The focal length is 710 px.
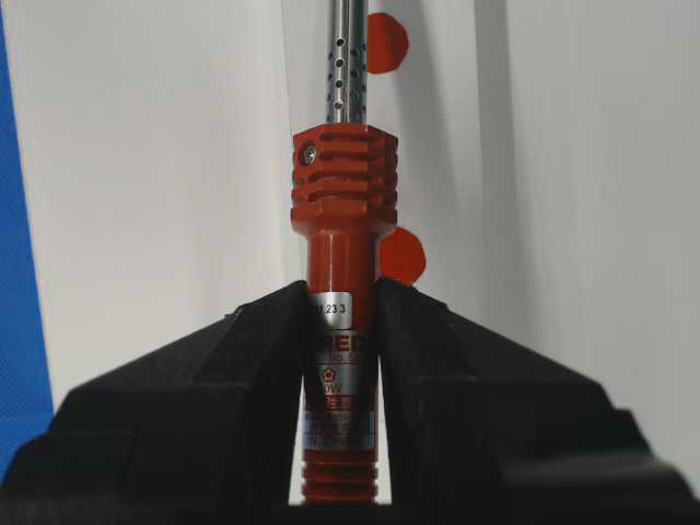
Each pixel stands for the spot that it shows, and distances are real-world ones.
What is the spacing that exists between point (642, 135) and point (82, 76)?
0.584 feet

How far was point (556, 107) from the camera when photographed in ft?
0.735

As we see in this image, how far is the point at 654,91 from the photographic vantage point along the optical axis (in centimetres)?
22.4

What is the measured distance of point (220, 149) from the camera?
22.6 centimetres

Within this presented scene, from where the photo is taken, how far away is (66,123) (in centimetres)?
22.6

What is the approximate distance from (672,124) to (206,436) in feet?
0.657

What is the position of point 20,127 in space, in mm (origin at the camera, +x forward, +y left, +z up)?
(226, 104, 46)

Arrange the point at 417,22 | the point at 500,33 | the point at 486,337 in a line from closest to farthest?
1. the point at 486,337
2. the point at 417,22
3. the point at 500,33

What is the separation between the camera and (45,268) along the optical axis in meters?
0.230

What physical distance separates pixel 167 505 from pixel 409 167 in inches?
5.93

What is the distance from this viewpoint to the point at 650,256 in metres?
0.227

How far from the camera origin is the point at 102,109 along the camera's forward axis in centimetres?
22.5

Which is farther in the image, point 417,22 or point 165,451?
point 417,22

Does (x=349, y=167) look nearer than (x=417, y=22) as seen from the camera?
Yes

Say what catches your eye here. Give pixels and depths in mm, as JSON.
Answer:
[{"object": "iron", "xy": [340, 186], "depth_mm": 153}]

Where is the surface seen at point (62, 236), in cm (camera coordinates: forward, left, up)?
(22.9, 9.1, 1.2)

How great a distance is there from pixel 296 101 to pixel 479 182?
5.7cm

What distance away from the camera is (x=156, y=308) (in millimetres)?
231
